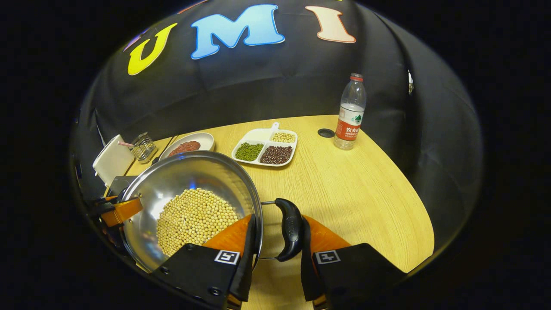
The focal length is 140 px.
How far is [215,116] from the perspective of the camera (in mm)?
523

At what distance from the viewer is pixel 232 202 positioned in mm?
194

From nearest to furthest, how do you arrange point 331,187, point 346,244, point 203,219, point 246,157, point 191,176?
point 346,244 < point 203,219 < point 191,176 < point 331,187 < point 246,157

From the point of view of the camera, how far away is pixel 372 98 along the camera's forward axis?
1.546 feet

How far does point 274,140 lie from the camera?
1.266 feet

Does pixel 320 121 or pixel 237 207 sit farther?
pixel 320 121

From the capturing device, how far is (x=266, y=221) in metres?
0.21

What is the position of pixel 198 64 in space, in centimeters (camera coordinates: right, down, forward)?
(-30.4, -41.3, 35.0)

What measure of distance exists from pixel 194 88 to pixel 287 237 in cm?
61.6

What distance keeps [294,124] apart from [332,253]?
48.3 cm

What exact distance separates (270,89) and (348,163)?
0.41 m

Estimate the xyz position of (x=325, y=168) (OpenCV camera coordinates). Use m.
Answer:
(0.110, 0.027, 0.299)

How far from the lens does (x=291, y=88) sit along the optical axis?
469 millimetres

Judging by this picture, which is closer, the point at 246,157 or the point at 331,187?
the point at 331,187

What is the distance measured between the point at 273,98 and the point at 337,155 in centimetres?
34.7

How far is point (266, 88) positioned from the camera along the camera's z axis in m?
0.46

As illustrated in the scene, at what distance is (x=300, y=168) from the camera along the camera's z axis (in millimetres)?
311

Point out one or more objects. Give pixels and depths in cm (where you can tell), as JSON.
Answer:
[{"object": "water bottle", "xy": [349, 114]}, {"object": "pot", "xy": [181, 176], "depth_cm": 21.7}]
